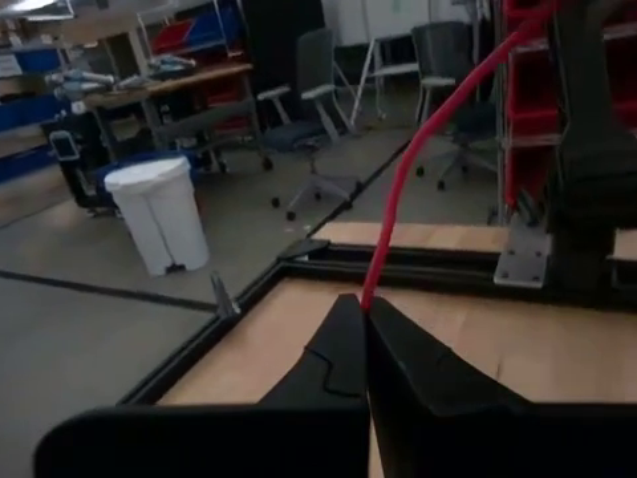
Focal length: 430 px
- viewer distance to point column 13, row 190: 4.86 m
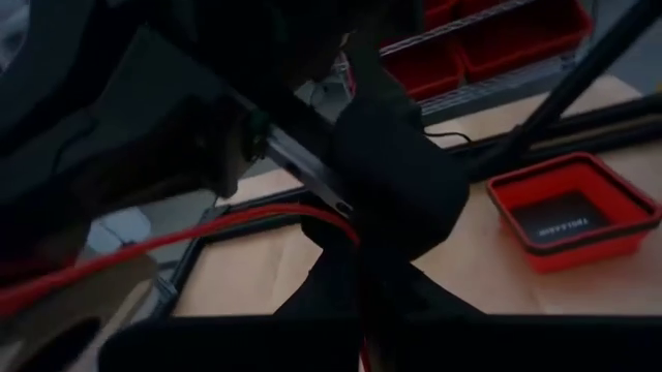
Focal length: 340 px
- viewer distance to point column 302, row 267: 0.46 m
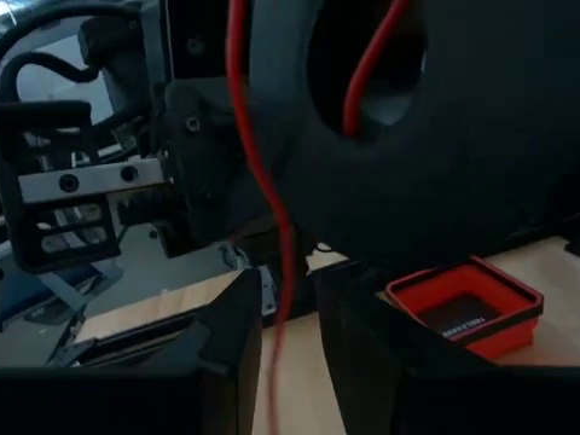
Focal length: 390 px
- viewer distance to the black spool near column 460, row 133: 0.05 m
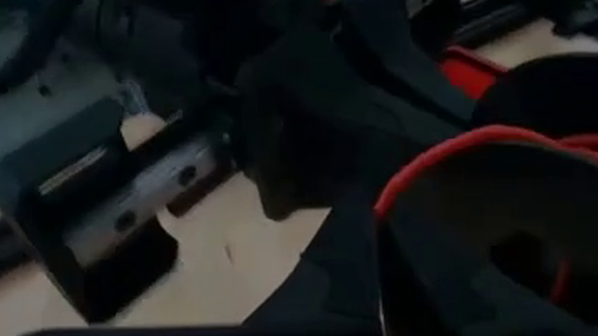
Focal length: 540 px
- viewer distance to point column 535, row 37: 0.57 m
